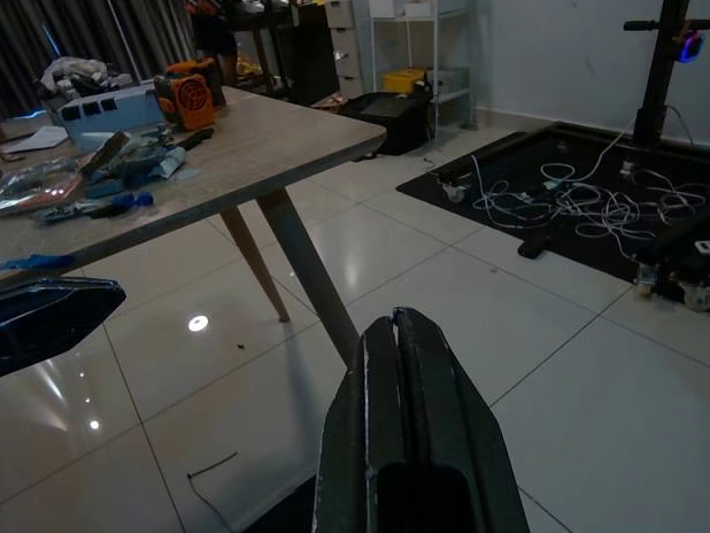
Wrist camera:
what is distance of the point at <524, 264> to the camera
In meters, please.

It's 1.373 m away.

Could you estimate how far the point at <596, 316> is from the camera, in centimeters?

116.1 cm or so.

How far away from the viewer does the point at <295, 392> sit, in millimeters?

Around 1175 mm.

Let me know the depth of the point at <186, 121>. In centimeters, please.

Its depth is about 76.1 cm.

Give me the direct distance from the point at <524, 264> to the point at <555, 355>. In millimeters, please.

My estimate is 359 mm.

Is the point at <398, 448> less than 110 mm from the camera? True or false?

true

